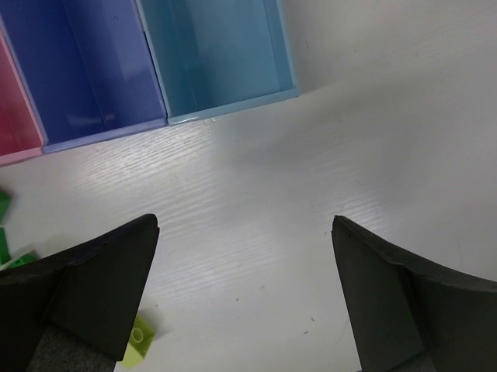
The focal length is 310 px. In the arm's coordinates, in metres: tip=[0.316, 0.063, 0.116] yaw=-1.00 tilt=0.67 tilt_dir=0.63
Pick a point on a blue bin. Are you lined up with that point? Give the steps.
Blue bin: pixel (81, 54)
Where the gripper would land, going straight down: (255, 181)
Gap right in the image ≈ -0.129 m
Gap up in the image ≈ 0.098 m
Image right, in the arm's axes = (cos(yaw), sin(yaw)) = (cos(-1.00), sin(-1.00)) = (0.540, -0.841)
Image up, in the arm's axes = (-sin(yaw), cos(yaw)) = (0.841, 0.540)
Move = gap right × image right + gap up × image up = -0.129 × (0.540, -0.841) + 0.098 × (0.841, 0.540) = (0.013, 0.161) m
New position = tip + move = (0.316, 0.063) + (0.013, 0.161) = (0.329, 0.224) m
Distance to move = √(0.013² + 0.161²) = 0.162 m
Lined up (within 0.02 m)? 0.162 ≥ 0.02, so no
